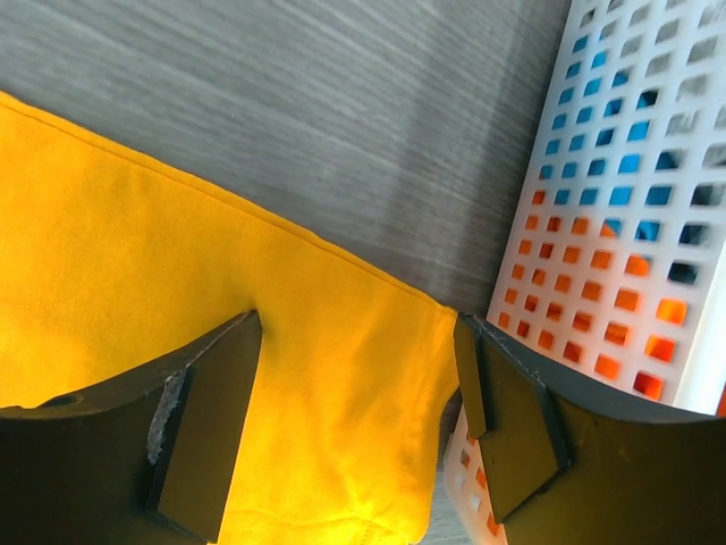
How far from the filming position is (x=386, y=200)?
0.170 m

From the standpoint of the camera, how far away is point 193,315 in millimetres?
141

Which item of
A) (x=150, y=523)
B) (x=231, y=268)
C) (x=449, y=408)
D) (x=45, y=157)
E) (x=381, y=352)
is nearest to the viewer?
(x=150, y=523)

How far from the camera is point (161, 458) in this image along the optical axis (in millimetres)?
81

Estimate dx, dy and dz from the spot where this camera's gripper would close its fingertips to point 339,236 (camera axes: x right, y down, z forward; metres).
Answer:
(-0.006, -0.031, 0.014)

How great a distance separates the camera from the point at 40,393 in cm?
12.5

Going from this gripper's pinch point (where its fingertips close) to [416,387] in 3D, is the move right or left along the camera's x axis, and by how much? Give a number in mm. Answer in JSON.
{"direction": "right", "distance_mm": 25}

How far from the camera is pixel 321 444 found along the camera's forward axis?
6.80 inches

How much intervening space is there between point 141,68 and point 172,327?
76mm

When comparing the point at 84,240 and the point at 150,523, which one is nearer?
the point at 150,523

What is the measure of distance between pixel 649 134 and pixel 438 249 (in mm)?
84

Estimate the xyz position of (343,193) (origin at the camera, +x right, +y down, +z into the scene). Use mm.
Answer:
(-8, -28, 160)

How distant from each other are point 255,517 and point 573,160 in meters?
0.178

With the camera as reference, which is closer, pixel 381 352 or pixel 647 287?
pixel 647 287

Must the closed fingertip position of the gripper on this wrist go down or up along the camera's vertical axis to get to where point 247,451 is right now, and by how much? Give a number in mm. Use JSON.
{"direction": "down", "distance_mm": 47}

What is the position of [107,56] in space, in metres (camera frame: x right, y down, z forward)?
(-0.069, -0.058, 0.117)

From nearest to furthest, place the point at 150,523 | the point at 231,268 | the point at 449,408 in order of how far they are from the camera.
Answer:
the point at 150,523, the point at 231,268, the point at 449,408

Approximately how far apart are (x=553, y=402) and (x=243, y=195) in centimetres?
10.8

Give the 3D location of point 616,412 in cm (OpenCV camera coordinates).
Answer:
(3.9, 2.2, 6.8)

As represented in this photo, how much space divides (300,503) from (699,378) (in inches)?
5.59

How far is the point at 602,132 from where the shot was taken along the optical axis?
15.1 cm

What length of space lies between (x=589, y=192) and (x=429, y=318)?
0.077 metres

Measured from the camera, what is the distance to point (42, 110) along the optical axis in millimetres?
112

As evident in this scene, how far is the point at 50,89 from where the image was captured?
113mm

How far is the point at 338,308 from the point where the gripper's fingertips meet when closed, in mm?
19

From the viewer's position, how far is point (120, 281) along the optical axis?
5.08 inches

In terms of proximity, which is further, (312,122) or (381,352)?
(381,352)
